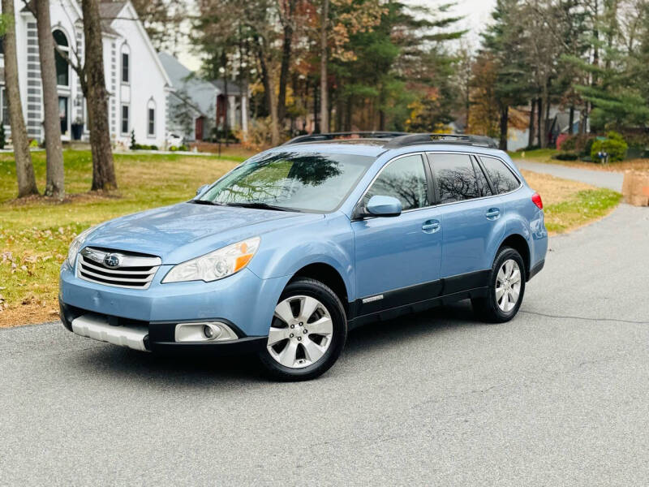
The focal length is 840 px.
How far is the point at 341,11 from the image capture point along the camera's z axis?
50688mm

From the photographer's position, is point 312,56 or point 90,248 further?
point 312,56

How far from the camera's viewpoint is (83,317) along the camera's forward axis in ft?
19.8

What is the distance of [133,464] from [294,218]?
2443 millimetres

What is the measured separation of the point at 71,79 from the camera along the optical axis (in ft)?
143

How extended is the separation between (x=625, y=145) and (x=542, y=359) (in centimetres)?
5019

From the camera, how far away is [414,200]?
7250 millimetres

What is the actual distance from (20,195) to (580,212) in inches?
571

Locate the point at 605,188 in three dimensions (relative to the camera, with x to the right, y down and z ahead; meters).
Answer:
(9.91, -1.93, 29.67)

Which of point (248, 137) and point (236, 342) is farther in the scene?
point (248, 137)

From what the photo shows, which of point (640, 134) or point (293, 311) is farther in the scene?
point (640, 134)

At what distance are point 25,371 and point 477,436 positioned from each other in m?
3.36

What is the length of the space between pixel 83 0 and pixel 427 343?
19.4 metres

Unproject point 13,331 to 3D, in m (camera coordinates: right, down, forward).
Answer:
(-2.78, 0.79, 7.52)

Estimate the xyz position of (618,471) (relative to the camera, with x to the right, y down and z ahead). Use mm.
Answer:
(1580, 1223, 4523)

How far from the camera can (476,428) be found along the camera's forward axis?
5148 millimetres

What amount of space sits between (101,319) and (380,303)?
2.18 metres

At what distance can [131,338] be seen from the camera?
18.5 feet

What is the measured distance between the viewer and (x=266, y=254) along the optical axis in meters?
5.80

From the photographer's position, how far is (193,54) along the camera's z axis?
7119 centimetres

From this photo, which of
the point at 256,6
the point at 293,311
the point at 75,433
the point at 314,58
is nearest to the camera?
the point at 75,433

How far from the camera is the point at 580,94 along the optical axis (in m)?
63.4

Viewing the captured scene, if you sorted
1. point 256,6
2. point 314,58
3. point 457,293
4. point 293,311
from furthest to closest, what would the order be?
point 314,58 → point 256,6 → point 457,293 → point 293,311
